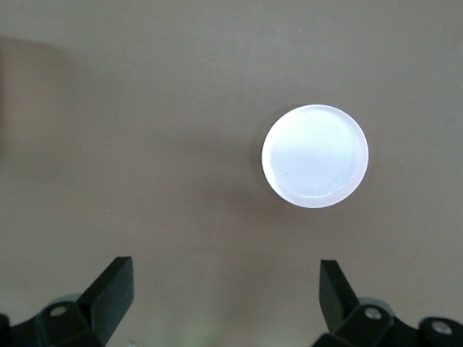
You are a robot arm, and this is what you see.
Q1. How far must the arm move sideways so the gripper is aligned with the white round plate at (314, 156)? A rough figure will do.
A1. 13 cm to the right

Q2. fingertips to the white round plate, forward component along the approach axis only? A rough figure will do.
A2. about 41 cm

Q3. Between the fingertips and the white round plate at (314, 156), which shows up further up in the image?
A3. the white round plate at (314, 156)

